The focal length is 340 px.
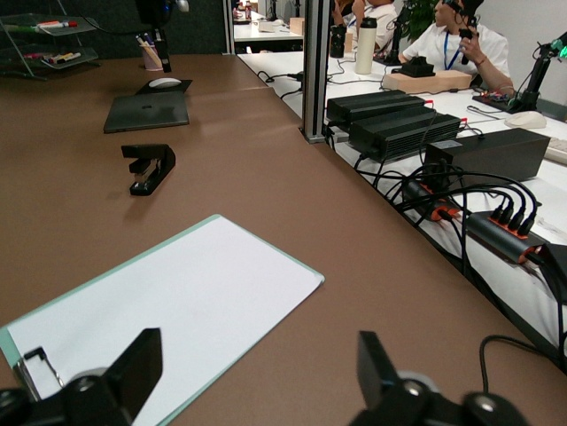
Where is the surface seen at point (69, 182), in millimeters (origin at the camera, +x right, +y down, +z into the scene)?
(-413, -61, 650)

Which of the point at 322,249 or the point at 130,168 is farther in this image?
the point at 130,168

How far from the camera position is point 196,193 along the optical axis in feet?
2.008

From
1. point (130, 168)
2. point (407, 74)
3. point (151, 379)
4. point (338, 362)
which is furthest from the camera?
point (407, 74)

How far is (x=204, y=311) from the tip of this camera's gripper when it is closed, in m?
0.249

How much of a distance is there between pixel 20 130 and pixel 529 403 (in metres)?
1.136

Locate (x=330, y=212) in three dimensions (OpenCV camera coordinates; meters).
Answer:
(0.074, -0.003, 0.563)

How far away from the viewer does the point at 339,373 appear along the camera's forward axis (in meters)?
0.332

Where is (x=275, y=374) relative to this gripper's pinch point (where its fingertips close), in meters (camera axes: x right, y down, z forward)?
(0.001, 0.095, 0.166)

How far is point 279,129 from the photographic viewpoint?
2.880 ft

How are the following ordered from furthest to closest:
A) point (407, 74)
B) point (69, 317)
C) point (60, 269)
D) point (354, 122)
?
point (407, 74)
point (354, 122)
point (60, 269)
point (69, 317)

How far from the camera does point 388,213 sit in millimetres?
564

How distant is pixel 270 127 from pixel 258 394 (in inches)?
27.41

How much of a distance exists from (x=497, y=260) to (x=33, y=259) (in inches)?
25.40

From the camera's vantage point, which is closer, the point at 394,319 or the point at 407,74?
the point at 394,319

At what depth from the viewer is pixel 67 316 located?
0.385 m

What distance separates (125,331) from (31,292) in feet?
0.496

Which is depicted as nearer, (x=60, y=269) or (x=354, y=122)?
(x=60, y=269)

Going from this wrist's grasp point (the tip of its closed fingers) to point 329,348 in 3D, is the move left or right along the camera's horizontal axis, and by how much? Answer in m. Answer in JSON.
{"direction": "right", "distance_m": 0.056}

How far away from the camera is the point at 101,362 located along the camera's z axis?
13.26 inches

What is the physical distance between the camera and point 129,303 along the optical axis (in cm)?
40.1

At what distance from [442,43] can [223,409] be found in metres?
1.504

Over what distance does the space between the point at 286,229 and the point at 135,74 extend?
1.249m

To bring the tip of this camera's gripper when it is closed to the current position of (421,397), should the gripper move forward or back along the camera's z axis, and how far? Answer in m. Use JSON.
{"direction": "back", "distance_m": 0.063}

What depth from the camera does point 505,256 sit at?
0.479 metres

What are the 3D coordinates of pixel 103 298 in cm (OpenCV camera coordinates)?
(-21.8, 10.1, 40.7)

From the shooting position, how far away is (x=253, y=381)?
325 millimetres
